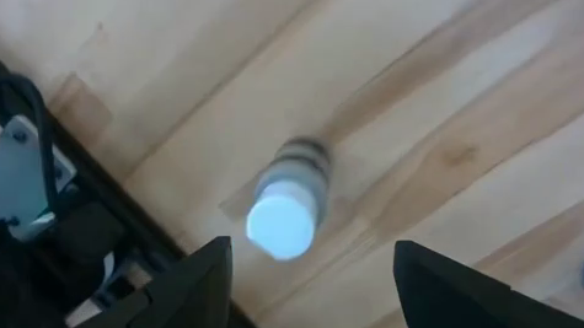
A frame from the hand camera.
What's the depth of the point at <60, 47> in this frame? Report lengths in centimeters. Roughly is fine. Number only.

25

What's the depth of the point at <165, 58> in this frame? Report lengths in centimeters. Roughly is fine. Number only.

24

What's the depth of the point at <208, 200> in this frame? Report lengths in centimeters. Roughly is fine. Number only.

26

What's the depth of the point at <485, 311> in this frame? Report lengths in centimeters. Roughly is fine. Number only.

7

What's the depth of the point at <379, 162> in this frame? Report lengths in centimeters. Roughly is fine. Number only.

24

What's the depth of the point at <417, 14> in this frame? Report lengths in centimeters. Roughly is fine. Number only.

22

